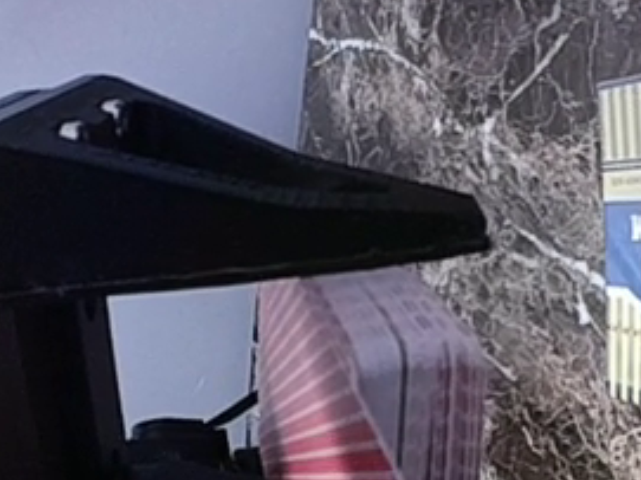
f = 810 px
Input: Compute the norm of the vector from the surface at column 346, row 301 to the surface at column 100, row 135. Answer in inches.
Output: Roughly 1.9 inches in a straight line.
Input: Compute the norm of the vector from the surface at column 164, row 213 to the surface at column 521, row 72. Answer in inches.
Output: Roughly 8.5 inches in a straight line.
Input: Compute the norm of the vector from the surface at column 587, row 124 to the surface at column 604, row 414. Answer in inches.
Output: Roughly 3.8 inches in a straight line.
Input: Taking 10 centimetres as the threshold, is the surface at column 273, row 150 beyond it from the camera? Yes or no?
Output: yes
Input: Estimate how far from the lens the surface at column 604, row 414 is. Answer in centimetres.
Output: About 25.1 centimetres from the camera.
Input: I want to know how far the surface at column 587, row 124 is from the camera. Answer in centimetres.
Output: Its depth is about 25.6 centimetres.
